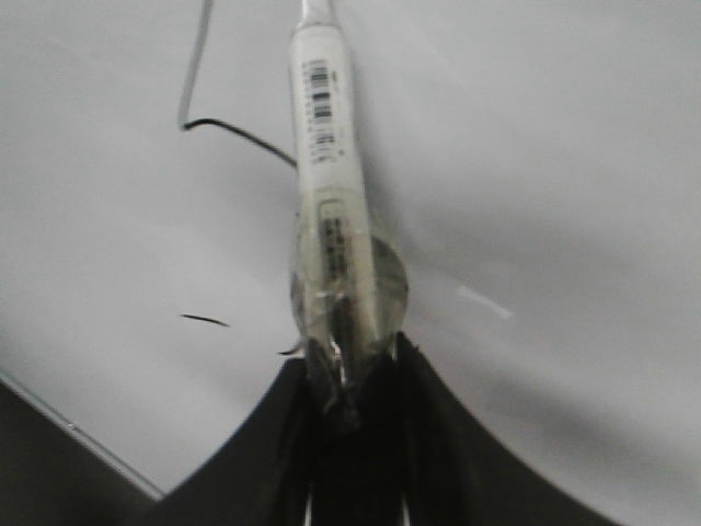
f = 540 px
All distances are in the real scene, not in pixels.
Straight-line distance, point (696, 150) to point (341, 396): 0.089 m.
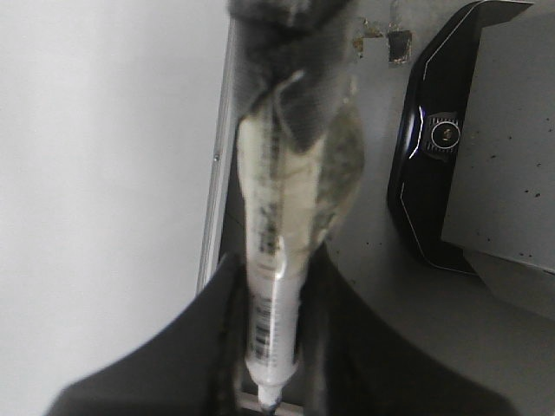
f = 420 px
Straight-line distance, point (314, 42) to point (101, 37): 0.227 m.
